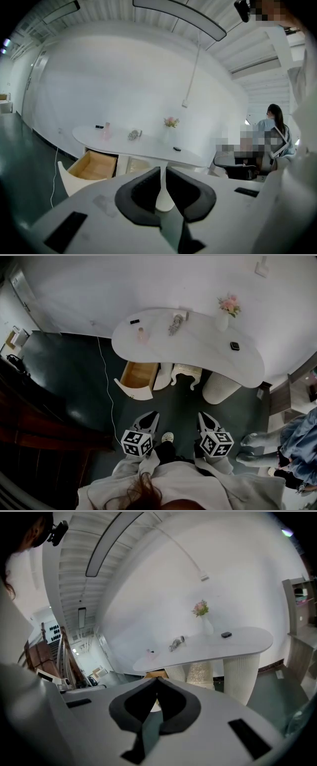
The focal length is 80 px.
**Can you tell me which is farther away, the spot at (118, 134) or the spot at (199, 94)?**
the spot at (199, 94)

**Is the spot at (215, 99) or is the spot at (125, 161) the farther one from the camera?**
the spot at (215, 99)

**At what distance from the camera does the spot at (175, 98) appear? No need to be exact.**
1.01 m

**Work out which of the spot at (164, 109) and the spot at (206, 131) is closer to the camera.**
the spot at (164, 109)

